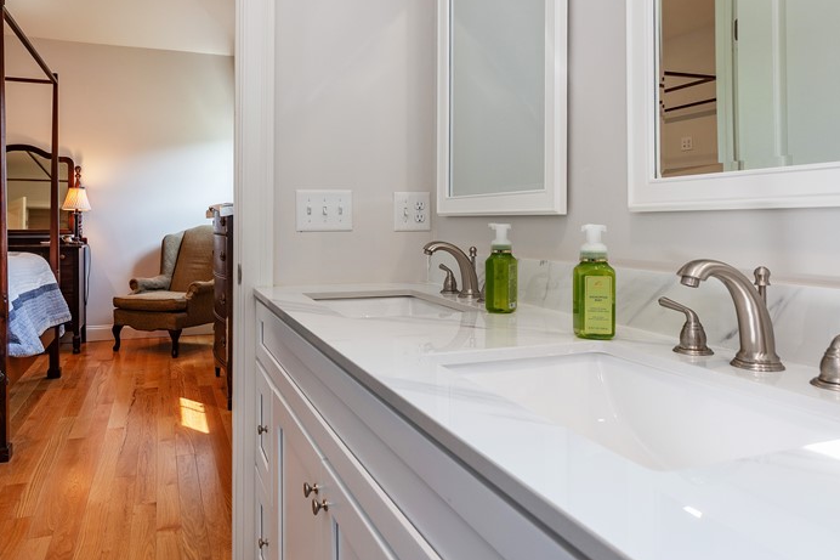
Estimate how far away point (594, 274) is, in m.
0.97
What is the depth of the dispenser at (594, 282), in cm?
99.9
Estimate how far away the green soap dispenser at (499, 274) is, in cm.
127.4
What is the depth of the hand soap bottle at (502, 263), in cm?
127.4
